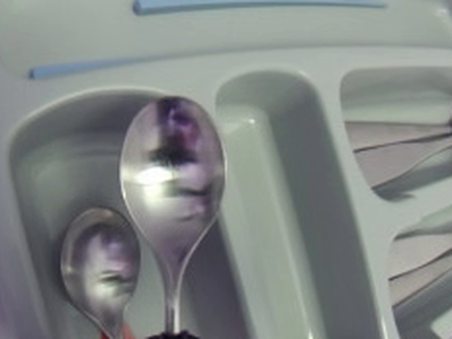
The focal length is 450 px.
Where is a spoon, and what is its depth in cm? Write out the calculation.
Position in the image: (102, 243)
Endpoints: (88, 318), (110, 210)
Span in the image = sqrt((110 - 88)**2 + (318 - 210)**2) = 110 px
Real span ~ 3.6 cm
Distance from the camera = focal length * real span / span in the image = 450 * 3.6 / 110 = 14.7 cm
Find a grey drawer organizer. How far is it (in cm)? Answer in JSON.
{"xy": [298, 67], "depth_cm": 14.7}
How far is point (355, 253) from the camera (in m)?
0.151
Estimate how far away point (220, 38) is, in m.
0.190
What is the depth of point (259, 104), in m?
0.165
